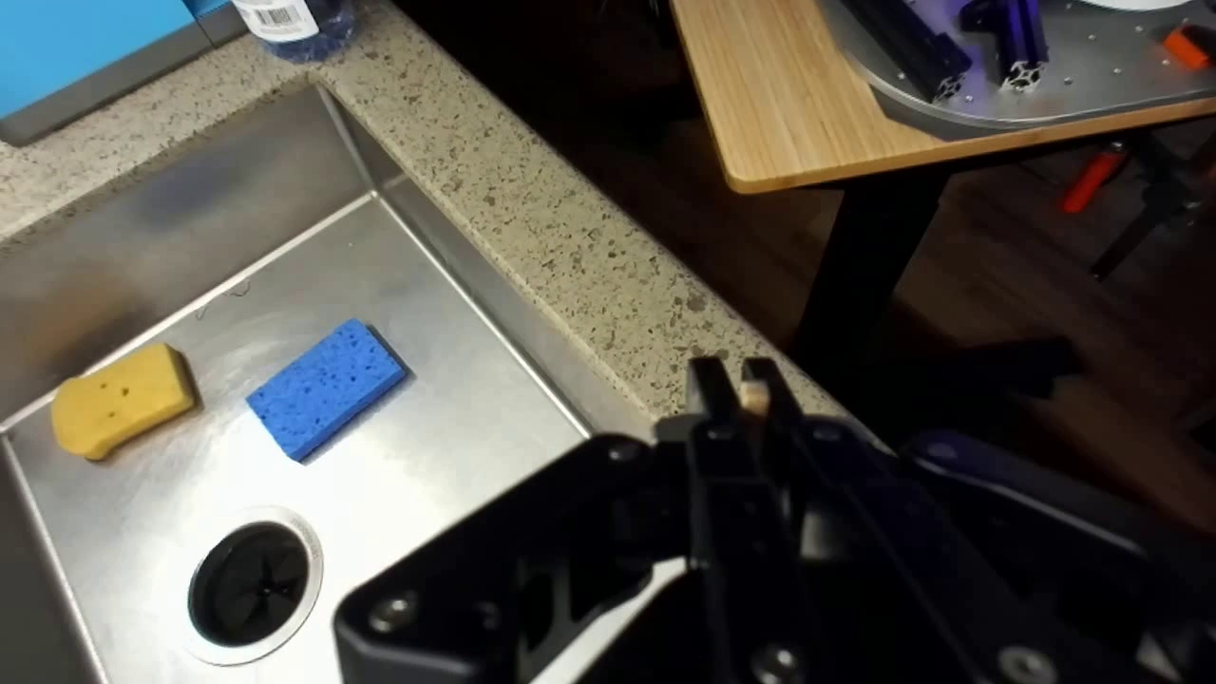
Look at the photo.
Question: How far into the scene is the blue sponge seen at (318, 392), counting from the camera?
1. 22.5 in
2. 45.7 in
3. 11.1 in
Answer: 1

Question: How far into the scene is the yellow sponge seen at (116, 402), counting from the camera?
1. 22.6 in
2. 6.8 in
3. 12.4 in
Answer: 1

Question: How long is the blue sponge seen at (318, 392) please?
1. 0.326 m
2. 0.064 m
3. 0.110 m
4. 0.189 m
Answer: 3

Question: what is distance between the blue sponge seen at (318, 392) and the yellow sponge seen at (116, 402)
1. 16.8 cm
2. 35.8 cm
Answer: 1

